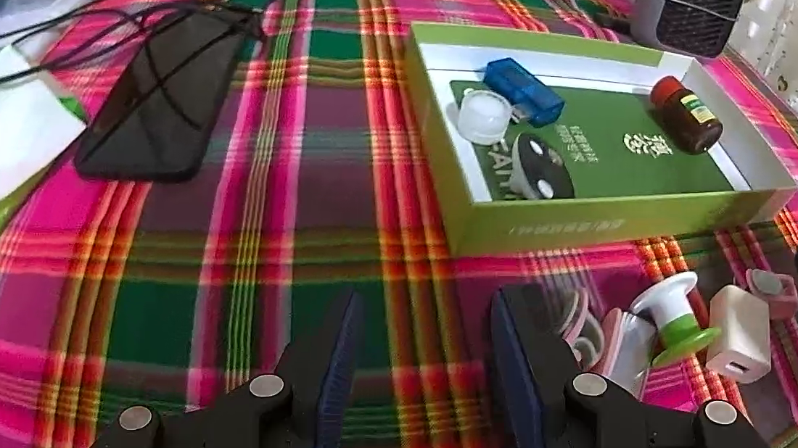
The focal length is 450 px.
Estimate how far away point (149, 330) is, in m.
0.143
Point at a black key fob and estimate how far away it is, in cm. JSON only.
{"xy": [543, 167], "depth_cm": 20.2}
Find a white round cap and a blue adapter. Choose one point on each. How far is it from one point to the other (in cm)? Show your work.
White round cap: pixel (485, 116), depth: about 22.9 cm
Blue adapter: pixel (525, 90), depth: about 25.8 cm
Difference in the image plane: about 3.5 cm
Depth difference = 25.8 - 22.9 = 2.9 cm
Total distance = sqrt(difference in the image plane^2 + depth difference^2) = sqrt(3.5^2 + 2.9^2) = 4.5 cm
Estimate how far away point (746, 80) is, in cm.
40.9
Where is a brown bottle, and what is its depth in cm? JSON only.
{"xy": [688, 116], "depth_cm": 25.9}
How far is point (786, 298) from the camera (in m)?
0.173
